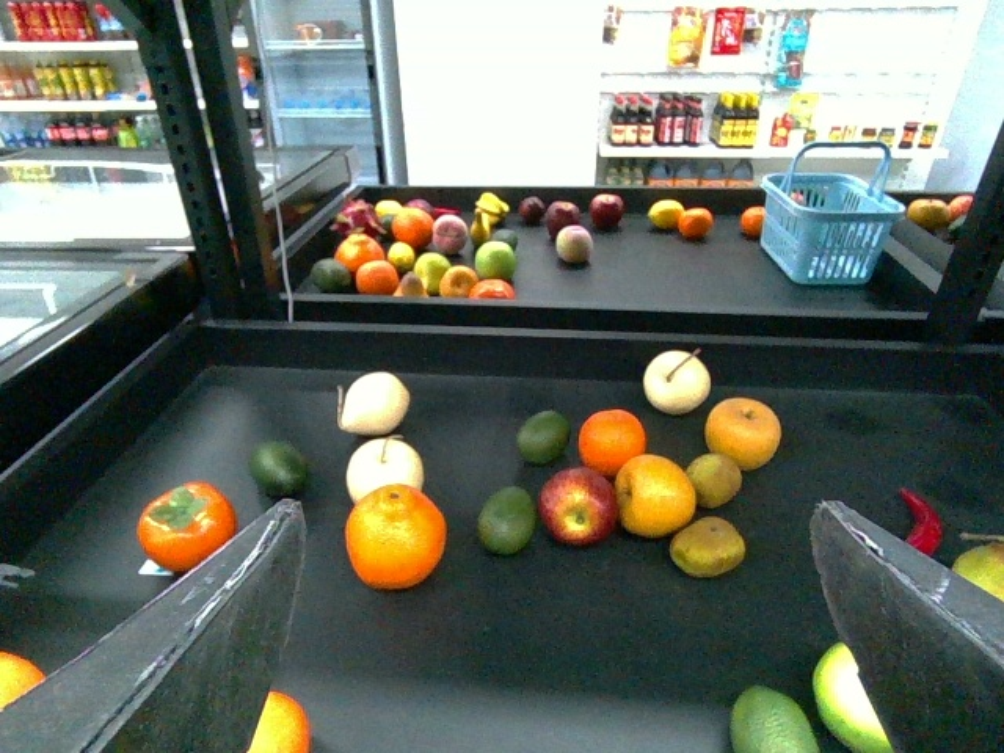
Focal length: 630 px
Prompt: Starting at the camera, which would the arm touch after the shorter straight move, the lemon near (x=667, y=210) or the round green fruit near (x=507, y=521)?
Response: the round green fruit

Prompt: To set a sponge in the same half of the image as the lemon, should the robot put it in the left or right half?
Response: right

Prompt: With depth measured from the camera, does `depth(the lemon) < depth(the round green fruit near (x=507, y=521))` hold?
Response: no

Prompt: If I add a logo on one half, which half keeps it off the lemon, left or right?
Response: left

